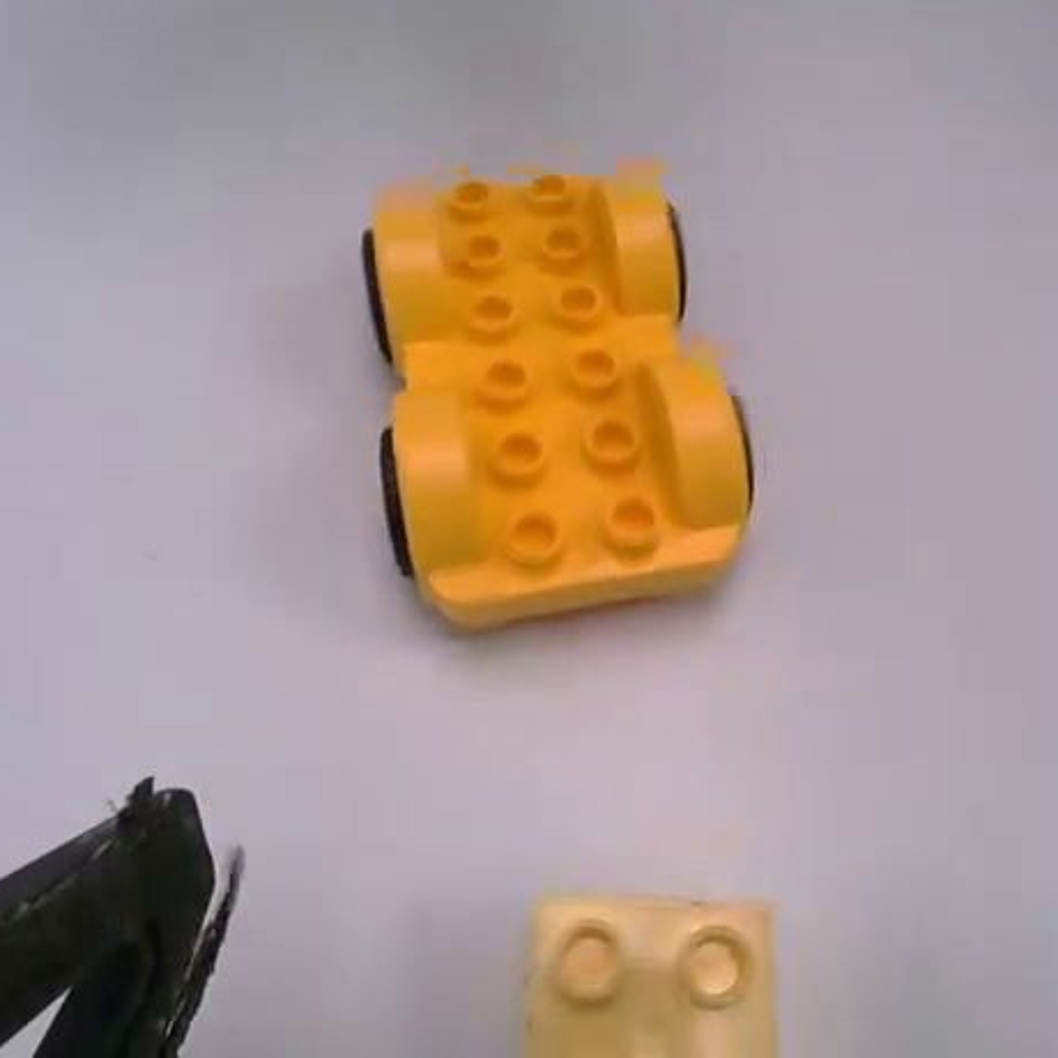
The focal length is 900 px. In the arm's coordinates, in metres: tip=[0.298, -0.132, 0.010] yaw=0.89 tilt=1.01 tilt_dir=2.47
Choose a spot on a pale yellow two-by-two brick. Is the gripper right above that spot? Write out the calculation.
Pale yellow two-by-two brick: at (649, 983)
Going straight down, the gripper lands at: (641, 887)
Gap right in the picture ~ 0.002 m
Gap up in the picture ~ -0.012 m
Picture right, in the arm's axes = (cos(yaw), sin(yaw)) = (cos(0.89), sin(0.89)) = (0.629, 0.777)
Picture up, in the arm's axes = (-sin(yaw), cos(yaw)) = (-0.777, 0.629)
Move = gap right * picture right + gap up * picture up = 0.002 * (0.629, 0.777) + (-0.012) * (-0.777, 0.629) = (0.011, -0.006) m
Goal = tip + move = (0.298, -0.132) + (0.011, -0.006) = (0.309, -0.138) m
Distance to move = sqrt(0.011**2 + (-0.006)**2) = 0.013 m
Lined up (within 0.02 m)? 0.013 < 0.02, so yes
